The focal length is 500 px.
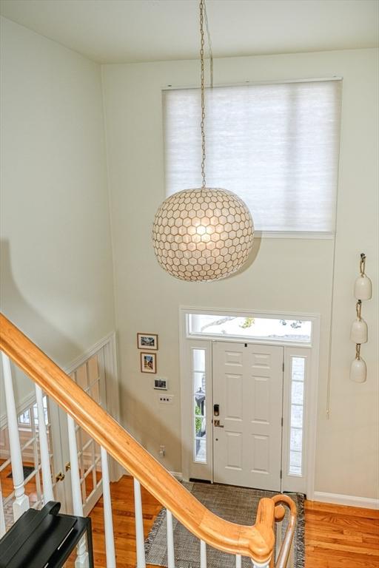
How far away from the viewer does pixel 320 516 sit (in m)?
5.73

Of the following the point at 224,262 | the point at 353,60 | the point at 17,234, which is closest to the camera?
the point at 224,262

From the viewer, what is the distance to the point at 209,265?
282 centimetres

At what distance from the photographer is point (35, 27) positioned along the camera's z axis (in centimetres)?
411

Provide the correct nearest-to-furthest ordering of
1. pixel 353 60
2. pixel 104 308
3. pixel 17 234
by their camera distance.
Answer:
pixel 17 234, pixel 353 60, pixel 104 308

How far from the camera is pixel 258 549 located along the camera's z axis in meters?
1.42

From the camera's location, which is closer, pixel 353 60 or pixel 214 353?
pixel 353 60

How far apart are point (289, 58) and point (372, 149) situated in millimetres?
1245

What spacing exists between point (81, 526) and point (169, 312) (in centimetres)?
452

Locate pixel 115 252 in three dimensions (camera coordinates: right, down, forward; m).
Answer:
(-0.89, -0.38, 6.03)

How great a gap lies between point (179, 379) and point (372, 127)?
11.8 feet

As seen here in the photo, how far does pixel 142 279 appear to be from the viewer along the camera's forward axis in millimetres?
6023

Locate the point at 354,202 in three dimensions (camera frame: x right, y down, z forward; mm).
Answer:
(1732, -856, 5223)

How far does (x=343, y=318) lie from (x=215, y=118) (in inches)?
102

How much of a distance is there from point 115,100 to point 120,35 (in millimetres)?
1265

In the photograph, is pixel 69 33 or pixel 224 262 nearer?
pixel 224 262

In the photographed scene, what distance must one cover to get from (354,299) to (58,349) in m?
3.17

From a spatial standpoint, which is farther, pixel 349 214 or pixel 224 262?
pixel 349 214

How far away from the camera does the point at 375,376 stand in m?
5.52

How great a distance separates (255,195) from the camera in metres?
5.45

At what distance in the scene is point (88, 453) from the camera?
5773 mm

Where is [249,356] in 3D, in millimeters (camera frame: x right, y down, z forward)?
(719, 869, 5945)

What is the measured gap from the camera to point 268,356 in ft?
19.3
